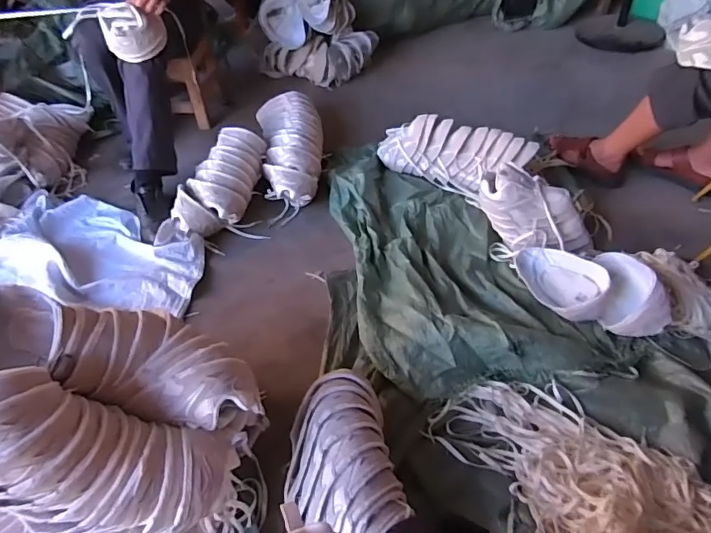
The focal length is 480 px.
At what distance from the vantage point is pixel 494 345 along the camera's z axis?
100.9 cm

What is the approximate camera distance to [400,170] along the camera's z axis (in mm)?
1577

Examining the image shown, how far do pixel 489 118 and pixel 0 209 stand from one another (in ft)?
6.046

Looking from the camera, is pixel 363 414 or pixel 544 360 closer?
pixel 363 414

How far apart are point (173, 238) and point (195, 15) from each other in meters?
0.849

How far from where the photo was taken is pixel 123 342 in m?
0.734

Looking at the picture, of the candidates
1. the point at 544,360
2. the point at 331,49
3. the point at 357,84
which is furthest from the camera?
the point at 357,84

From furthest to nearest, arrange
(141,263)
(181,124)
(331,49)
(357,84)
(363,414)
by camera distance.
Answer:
(357,84)
(331,49)
(181,124)
(141,263)
(363,414)

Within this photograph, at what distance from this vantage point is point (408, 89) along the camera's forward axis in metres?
2.287

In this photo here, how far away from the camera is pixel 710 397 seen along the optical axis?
963 mm

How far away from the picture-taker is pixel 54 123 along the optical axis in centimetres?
172.2

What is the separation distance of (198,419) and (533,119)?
6.256ft

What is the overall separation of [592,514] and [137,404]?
736 millimetres

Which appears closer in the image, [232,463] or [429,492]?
[232,463]

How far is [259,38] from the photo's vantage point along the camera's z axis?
7.385 ft

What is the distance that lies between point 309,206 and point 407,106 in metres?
1.016

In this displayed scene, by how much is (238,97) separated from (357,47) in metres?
0.559

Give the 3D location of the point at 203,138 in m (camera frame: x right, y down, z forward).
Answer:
(-0.604, -0.506, 1.901)

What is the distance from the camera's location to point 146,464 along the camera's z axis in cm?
65.2

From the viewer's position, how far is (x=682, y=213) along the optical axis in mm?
1584

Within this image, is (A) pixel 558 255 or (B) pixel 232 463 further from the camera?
(A) pixel 558 255

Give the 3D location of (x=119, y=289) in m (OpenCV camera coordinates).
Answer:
(-0.623, 0.061, 1.267)

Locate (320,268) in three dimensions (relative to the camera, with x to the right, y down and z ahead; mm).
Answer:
(-92, 6, 1268)
